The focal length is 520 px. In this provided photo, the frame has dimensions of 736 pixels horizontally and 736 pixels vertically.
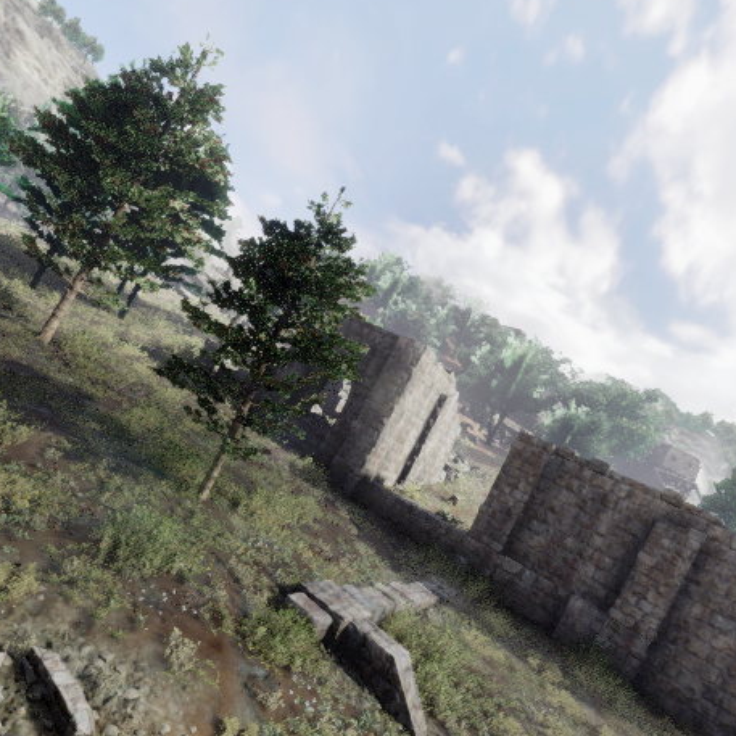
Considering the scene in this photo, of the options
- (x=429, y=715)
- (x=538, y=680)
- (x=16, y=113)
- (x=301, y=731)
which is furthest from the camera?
(x=16, y=113)

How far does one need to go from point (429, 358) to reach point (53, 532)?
1590cm

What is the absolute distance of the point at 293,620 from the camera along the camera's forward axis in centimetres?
938

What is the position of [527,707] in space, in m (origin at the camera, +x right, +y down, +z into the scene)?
(3.67, 7.88, 11.39)

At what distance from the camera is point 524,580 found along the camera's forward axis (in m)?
17.5

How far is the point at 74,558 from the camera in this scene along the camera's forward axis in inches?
296

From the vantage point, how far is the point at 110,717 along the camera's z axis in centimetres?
554

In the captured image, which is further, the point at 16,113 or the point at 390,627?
the point at 16,113

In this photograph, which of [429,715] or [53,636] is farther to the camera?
[429,715]

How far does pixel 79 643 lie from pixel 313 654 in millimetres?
3923

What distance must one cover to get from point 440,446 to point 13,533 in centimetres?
2338

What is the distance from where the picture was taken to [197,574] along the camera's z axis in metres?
9.03

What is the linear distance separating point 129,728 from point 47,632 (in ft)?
5.63

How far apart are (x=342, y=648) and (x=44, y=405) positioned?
370 inches

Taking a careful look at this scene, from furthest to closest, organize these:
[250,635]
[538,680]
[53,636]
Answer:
[538,680] → [250,635] → [53,636]

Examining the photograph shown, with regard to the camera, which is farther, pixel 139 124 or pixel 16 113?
pixel 16 113

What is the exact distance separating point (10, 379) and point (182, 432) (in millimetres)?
4857

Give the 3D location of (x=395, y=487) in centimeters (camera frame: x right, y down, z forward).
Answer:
(132, 598, 2499)

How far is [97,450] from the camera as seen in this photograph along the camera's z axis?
11.8 meters

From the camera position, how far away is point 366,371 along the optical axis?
22.1 meters

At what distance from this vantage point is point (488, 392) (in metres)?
61.1

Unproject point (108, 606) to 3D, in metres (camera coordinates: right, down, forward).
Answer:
(-3.82, 3.53, 7.10)

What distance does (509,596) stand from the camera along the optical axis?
17.5 meters
